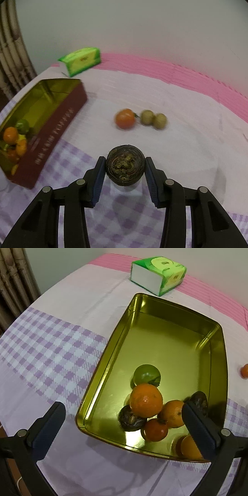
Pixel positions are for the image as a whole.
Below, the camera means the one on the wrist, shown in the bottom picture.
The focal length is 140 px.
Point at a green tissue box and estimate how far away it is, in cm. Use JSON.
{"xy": [159, 274], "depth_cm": 26.2}
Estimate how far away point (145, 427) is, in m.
0.16
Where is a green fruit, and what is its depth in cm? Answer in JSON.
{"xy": [146, 375], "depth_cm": 17.7}
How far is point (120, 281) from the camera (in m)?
0.33
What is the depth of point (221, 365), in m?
0.19
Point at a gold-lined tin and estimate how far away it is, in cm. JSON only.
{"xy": [170, 335], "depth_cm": 24.9}
